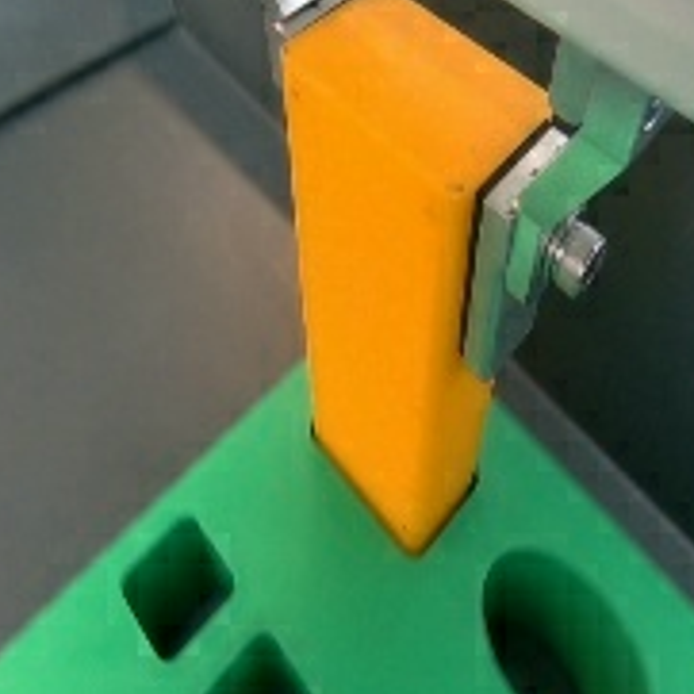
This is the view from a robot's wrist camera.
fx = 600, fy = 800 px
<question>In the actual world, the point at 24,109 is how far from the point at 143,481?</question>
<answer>21.6 cm.</answer>
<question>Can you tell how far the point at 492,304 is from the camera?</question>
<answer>11.5 cm.</answer>
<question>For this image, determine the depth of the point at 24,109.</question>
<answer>36.8 cm.</answer>
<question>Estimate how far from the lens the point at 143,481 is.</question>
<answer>25.5 cm.</answer>
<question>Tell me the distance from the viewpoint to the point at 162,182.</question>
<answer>34.0 cm.</answer>
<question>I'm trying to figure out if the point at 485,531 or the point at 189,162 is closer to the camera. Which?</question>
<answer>The point at 485,531.</answer>
